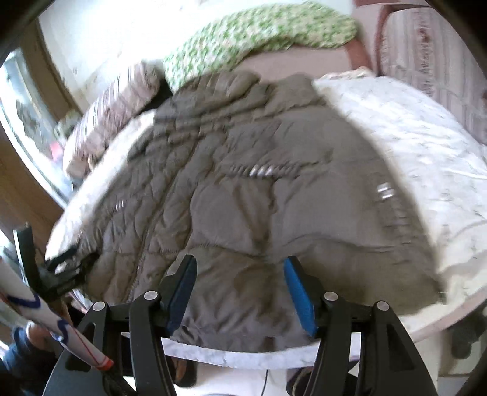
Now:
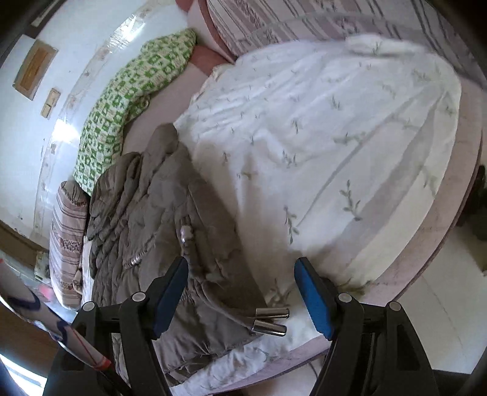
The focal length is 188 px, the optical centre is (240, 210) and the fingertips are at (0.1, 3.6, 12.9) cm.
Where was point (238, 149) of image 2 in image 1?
[405, 156]
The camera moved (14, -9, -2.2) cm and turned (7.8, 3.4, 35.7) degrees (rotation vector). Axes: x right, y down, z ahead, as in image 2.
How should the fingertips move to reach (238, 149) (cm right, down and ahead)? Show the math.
Match in image 1: (405, 156)
Lens distortion: too large to triangulate
Depth ~ 22.3 cm
Right of the camera ~ -0.2 cm
Down from the camera ~ -7.5 cm
Offset = (right, down, depth) - fingertips = (-0.2, -7.5, 22.3) - (0.1, 3.6, 12.9) = (-0.3, -11.1, 9.4) cm
Between the fingers? no
